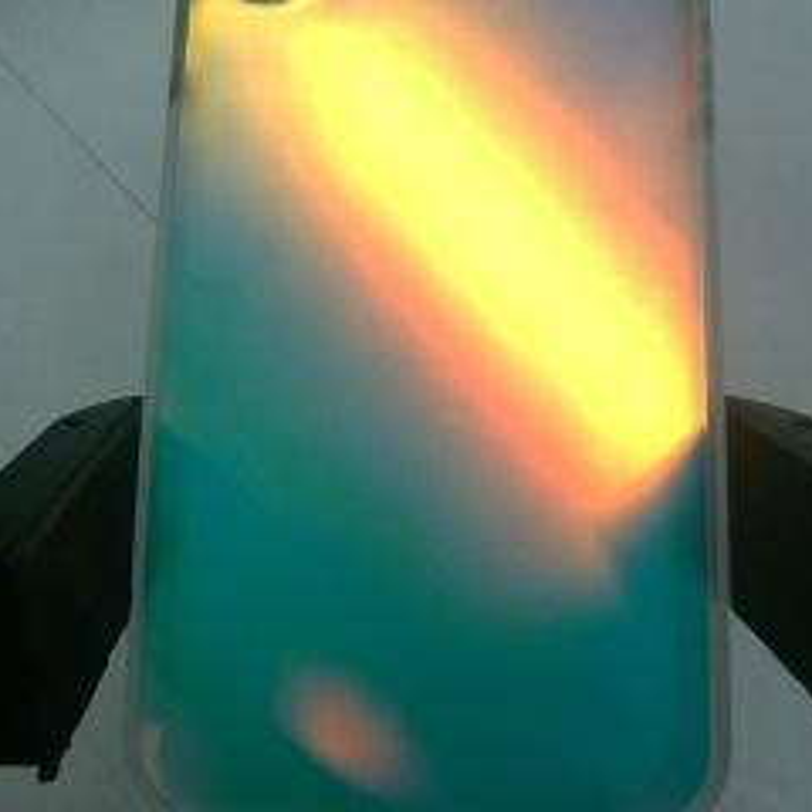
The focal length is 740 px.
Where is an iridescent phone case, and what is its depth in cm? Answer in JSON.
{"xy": [427, 424], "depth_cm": 8.1}
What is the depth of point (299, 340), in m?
0.082
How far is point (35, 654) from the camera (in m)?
0.062
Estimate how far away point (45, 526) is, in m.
0.064
